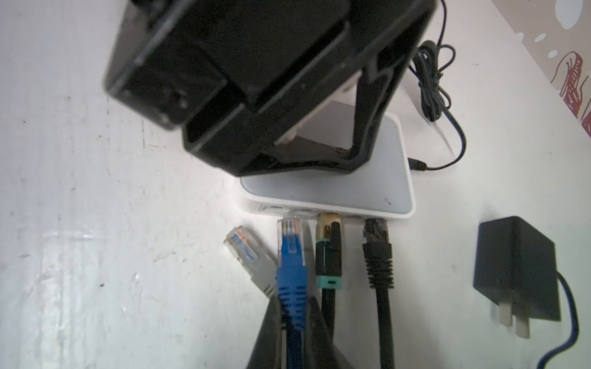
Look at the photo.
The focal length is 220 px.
Input: does the point at (40,145) sit further than 200 millimetres away from the lens
Output: No.
Input: How much more distant than the point at (120,175) is the point at (491,81)? Roughly is fine.
Output: Around 152 millimetres.
Input: Could you tell me how far apart the point at (510,295) and the point at (40,145) really are? Roughly is fine.
Output: Around 258 millimetres.
Input: I'd like to know which is nearer the camera: the point at (543,337) or the point at (510,295).
Output: The point at (510,295).
Input: Straight-line distance, the point at (543,337) to the point at (434,287)? Roughly is fine.
Output: Around 90 millimetres.
Input: Could you check if the point at (434,287) is closer to the camera than 60 millimetres?
Output: No.
Input: how far away is the point at (515,227) from the camera in this shot
Roughly is fine.
Output: Around 145 millimetres.
